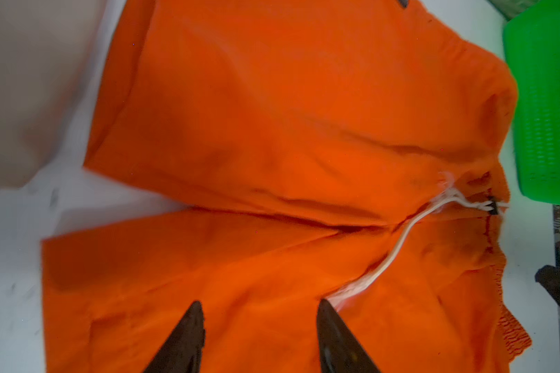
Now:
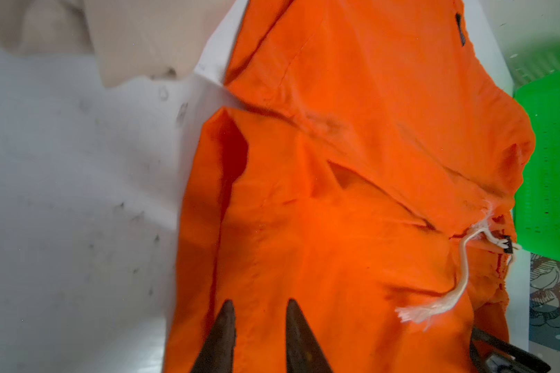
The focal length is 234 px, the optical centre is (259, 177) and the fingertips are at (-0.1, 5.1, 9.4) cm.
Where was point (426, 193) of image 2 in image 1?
[359, 187]
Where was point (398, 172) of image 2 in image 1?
[309, 179]
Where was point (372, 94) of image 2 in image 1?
[260, 115]
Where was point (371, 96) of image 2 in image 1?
[258, 117]
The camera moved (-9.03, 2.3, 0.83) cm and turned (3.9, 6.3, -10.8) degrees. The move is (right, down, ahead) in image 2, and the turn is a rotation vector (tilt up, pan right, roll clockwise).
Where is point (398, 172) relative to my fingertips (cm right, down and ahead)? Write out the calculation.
In image 1: (309, 179)
Lens distortion: small
With the camera's turn undone = (309, 179) rotated by (-3.9, -6.3, 10.8) degrees = (280, 202)
Parallax in x = 280 - 398 = -118 px
Pixels from centre = 280 - 259 = 21 px
Depth = (focal length * move right - pixels from centre * move ahead) / parallax = (234 * (-9.03) - 21 * 0.83) / (-118) = (-2113.02 - 17.43) / (-118) = -2130.45 / (-118) = 18.1 cm
Right of the camera = (x - centre x) * depth / focal length = (398 - 259) * 18.1 / 234 = 10.8 cm
Down from the camera = (y - centre y) * depth / focal length = (172 - 177) * 18.1 / 234 = -0.4 cm
Offset = (right, down, depth) - fingertips = (10.8, -0.4, 18.1) - (-0.1, 5.1, 9.4) = (10.9, -5.5, 8.7) cm
Between the fingers? no
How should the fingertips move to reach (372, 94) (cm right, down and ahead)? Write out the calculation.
In image 1: (260, 115)
Lens distortion: small
With the camera's turn undone = (260, 115) rotated by (-3.9, -6.3, 10.8) degrees = (245, 130)
Parallax in x = 245 - 372 = -127 px
Pixels from centre = 245 - 259 = -14 px
Depth = (focal length * move right - pixels from centre * move ahead) / parallax = (234 * (-9.03) - (-14) * 0.83) / (-127) = (-2113.02 - (-11.62)) / (-127) = -2101.4 / (-127) = 16.5 cm
Right of the camera ~ 8.1 cm
Down from the camera ~ -5.5 cm
Offset = (right, down, depth) - fingertips = (8.1, -5.5, 16.5) - (-0.1, 5.1, 9.4) = (8.2, -10.6, 7.1) cm
Between the fingers? no
